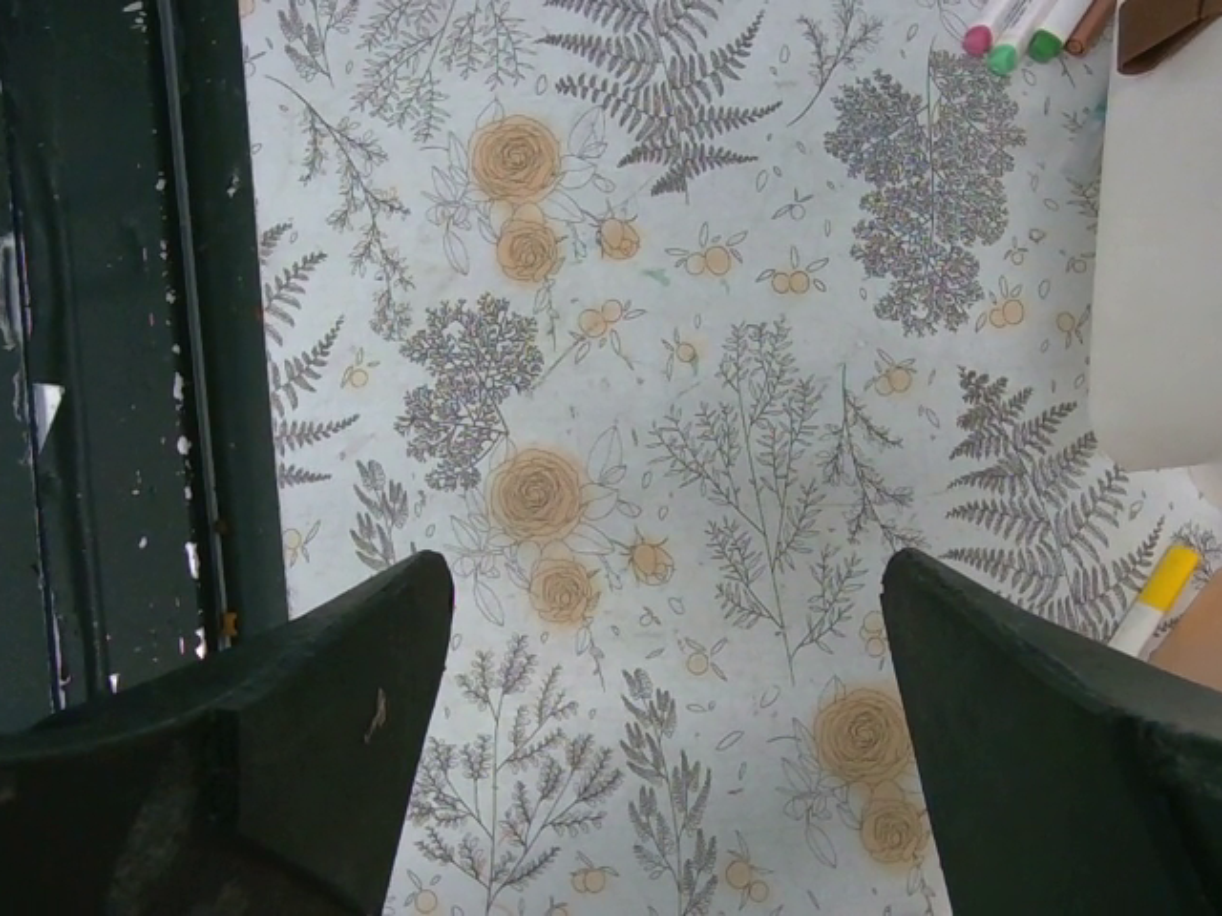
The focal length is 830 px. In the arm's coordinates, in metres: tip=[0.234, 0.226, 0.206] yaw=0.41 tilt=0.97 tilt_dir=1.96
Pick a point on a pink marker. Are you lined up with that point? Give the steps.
Pink marker: at (980, 39)
Going straight down, the gripper lands at: (654, 554)
Error right in the picture: about 0.145 m
Error up in the picture: about 0.227 m
Picture right, in the arm's axes = (cos(yaw), sin(yaw)) = (cos(0.41), sin(0.41)) = (0.917, 0.399)
Picture up, in the arm's axes = (-sin(yaw), cos(yaw)) = (-0.399, 0.917)
Move = error right * picture right + error up * picture up = 0.145 * (0.917, 0.399) + 0.227 * (-0.399, 0.917) = (0.042, 0.266) m
New position = tip + move = (0.234, 0.226) + (0.042, 0.266) = (0.276, 0.492) m
Distance to move = sqrt(0.042^2 + 0.266^2) = 0.269 m
Lined up (within 0.02 m)? 0.269 >= 0.02, so no
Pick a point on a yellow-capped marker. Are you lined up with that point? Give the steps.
Yellow-capped marker: at (1154, 602)
Going straight down, the gripper lands at: (654, 554)
Error right in the picture: about 0.212 m
Error up in the picture: about -0.020 m
Picture right, in the arm's axes = (cos(yaw), sin(yaw)) = (cos(0.41), sin(0.41)) = (0.917, 0.399)
Picture up, in the arm's axes = (-sin(yaw), cos(yaw)) = (-0.399, 0.917)
Move = error right * picture right + error up * picture up = 0.212 * (0.917, 0.399) + (-0.020) * (-0.399, 0.917) = (0.202, 0.066) m
New position = tip + move = (0.234, 0.226) + (0.202, 0.066) = (0.436, 0.292) m
Distance to move = sqrt(0.202^2 + 0.066^2) = 0.213 m
Lined up (within 0.02 m)? 0.213 >= 0.02, so no
